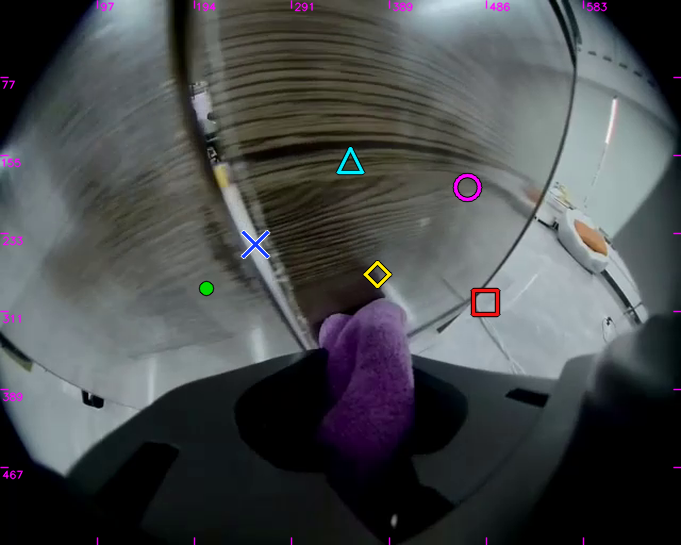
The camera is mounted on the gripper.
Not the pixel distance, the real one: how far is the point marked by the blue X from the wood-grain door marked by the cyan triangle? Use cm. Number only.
4.3
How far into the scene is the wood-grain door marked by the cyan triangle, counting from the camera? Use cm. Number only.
4.5
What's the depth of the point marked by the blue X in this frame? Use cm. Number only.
5.2
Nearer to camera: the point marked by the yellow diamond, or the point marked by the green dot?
point marked by the green dot
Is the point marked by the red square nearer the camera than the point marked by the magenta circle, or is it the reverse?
point marked by the magenta circle
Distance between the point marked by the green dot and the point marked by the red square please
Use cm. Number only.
80.8
